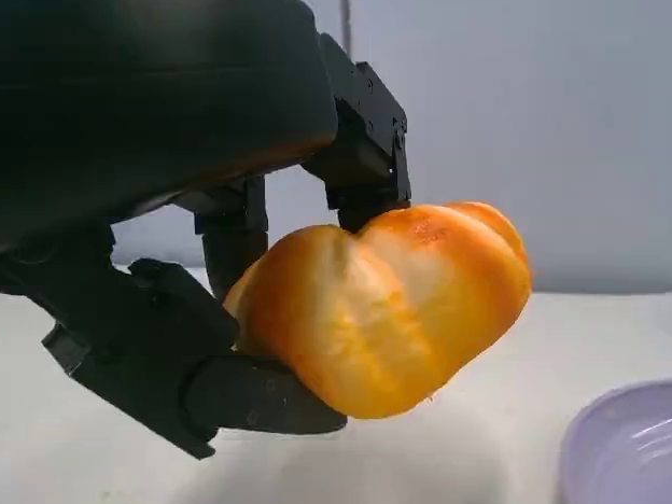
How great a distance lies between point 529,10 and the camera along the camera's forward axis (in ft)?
1.085

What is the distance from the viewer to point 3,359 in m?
0.332

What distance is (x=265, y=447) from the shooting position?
233 millimetres

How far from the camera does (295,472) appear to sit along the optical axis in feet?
0.708

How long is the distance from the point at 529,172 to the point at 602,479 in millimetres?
259

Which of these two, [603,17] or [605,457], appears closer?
[605,457]

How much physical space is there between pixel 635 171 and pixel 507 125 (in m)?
0.120

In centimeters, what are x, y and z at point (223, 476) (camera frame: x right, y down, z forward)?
(-5.7, 11.4, 21.4)

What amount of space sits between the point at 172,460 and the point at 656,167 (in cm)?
43.1

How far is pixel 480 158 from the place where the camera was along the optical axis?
0.382m

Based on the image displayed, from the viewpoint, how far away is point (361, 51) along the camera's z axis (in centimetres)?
36.4

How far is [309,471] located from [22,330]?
31.8 centimetres

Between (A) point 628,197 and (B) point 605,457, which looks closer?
(B) point 605,457

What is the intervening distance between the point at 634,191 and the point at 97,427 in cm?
45.4

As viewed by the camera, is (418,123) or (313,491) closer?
(313,491)

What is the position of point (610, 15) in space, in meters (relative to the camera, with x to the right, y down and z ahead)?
(0.213, -0.185, 0.323)

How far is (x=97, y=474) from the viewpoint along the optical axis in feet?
0.710

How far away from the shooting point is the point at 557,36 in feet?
1.100

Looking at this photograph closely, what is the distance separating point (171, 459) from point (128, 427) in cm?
4.5

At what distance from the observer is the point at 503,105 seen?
362 mm

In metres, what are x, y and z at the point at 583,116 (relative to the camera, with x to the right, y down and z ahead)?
(0.211, -0.116, 0.355)
